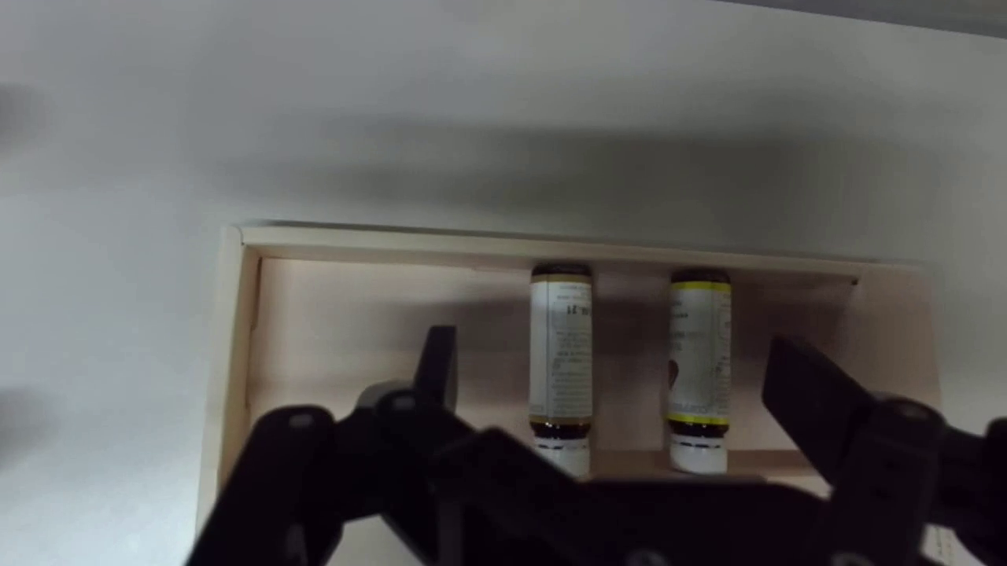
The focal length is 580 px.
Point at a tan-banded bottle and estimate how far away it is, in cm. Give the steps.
Position in the image: (561, 353)
Endpoints: (529, 370), (592, 370)
Size in the image = 592 − 529 = 63 px
True size ≈ 2.3 cm
Distance = focal length × true size / size in the image = 580 × 2.3 / 63 = 21.2 cm
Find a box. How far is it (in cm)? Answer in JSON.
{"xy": [392, 240], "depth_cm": 20.8}
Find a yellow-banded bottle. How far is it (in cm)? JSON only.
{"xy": [700, 362], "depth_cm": 22.8}
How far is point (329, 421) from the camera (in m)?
0.108
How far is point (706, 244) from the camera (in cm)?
26.3
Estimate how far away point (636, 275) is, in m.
0.248
